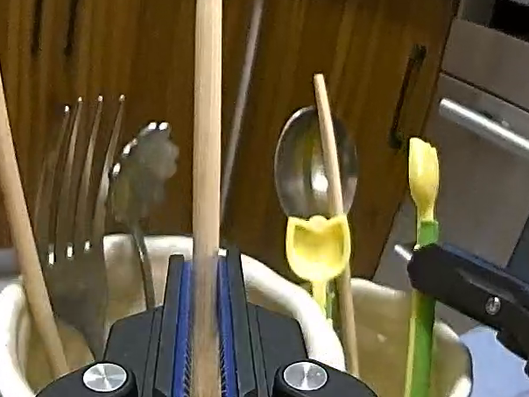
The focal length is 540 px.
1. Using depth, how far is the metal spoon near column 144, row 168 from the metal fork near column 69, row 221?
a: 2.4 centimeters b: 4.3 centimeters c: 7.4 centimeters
a
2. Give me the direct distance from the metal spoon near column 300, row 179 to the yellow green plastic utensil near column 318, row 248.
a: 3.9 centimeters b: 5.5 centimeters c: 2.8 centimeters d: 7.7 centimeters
c
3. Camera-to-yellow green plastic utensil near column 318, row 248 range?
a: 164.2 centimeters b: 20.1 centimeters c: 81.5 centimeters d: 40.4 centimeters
b
